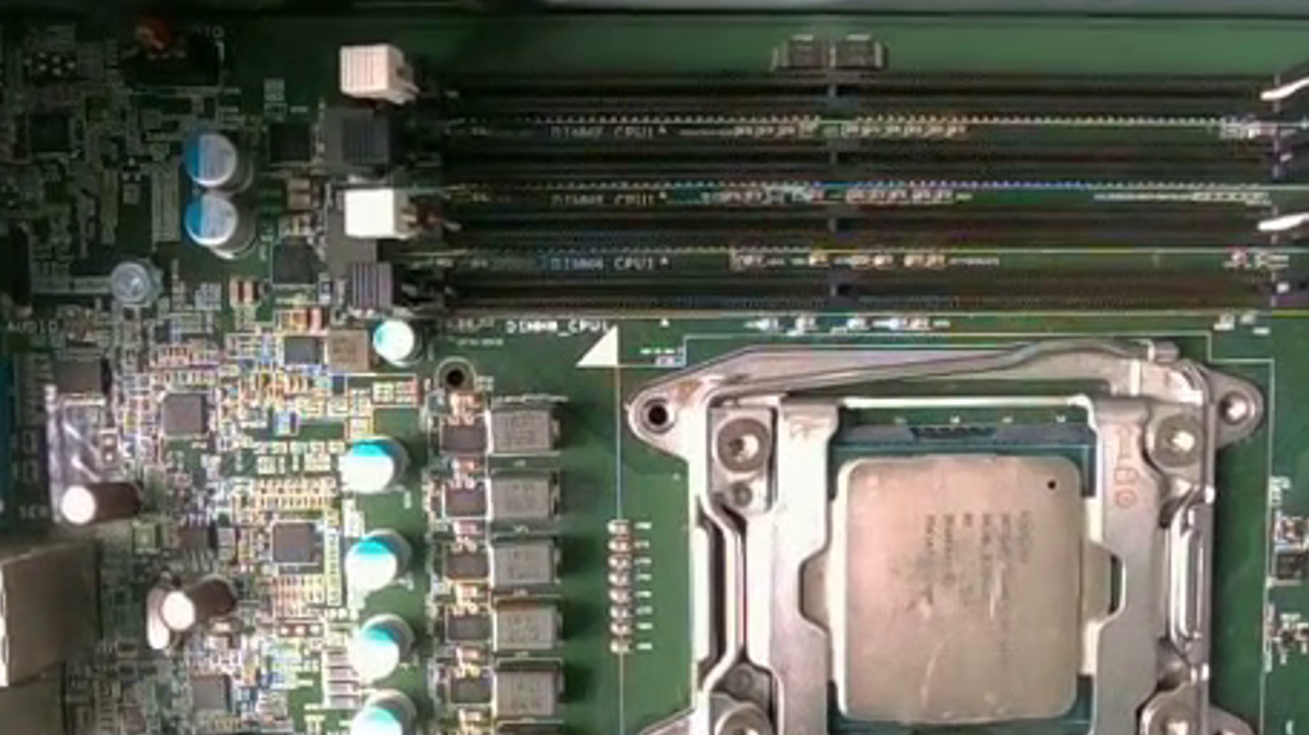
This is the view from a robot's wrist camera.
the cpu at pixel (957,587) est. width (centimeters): 4
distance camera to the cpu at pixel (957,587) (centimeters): 18
